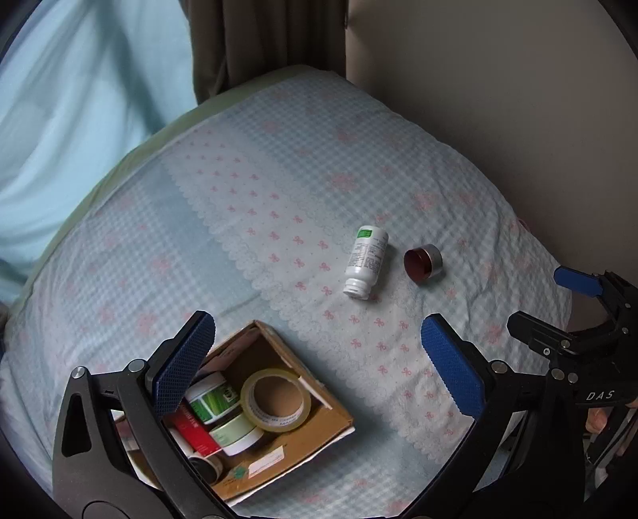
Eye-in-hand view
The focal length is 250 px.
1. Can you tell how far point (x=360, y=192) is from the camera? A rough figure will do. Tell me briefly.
Point (x=360, y=192) sits about 434 mm away.
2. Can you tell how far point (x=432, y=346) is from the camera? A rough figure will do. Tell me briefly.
Point (x=432, y=346) sits about 96 mm away.
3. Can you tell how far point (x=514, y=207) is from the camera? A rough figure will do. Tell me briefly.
Point (x=514, y=207) sits about 554 mm away.
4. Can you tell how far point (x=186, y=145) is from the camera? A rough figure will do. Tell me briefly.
Point (x=186, y=145) sits about 462 mm away.
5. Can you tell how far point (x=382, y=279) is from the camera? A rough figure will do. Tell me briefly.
Point (x=382, y=279) sits about 382 mm away.
